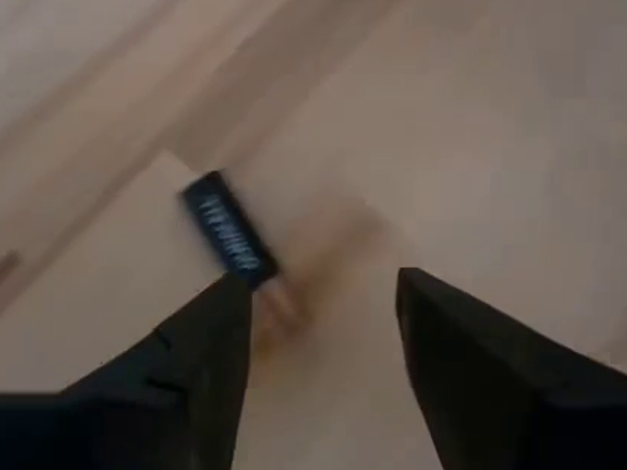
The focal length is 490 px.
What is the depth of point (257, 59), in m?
0.145
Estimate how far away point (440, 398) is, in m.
0.083
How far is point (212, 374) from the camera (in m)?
0.069
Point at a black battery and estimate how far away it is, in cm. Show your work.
Pixel: (228, 228)
Endpoints: (196, 180), (261, 283)
Size in the image = sqrt((261 - 196)^2 + (283 - 180)^2) = 122 px
Physical size: about 3.2 cm
Distance from the camera = focal length * physical size / size in the image = 490 * 3.2 / 122 = 12.9 cm
